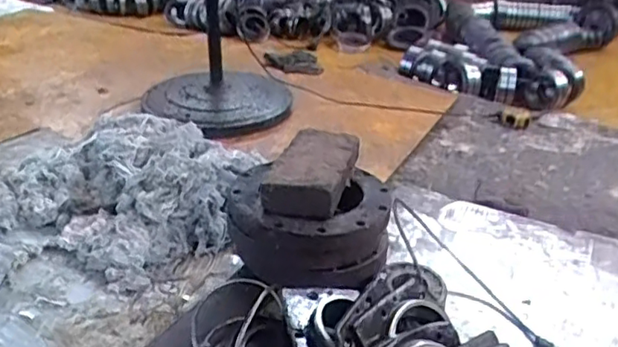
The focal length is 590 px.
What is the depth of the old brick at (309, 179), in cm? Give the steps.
Endpoints: (264, 175), (352, 175)
Real span ≈ 14.0 cm
Span in pixels = 352 - 264 = 88 px
Distance = focal length · real span / span in pixels = 590 · 14.0 / 88 = 93.9 cm
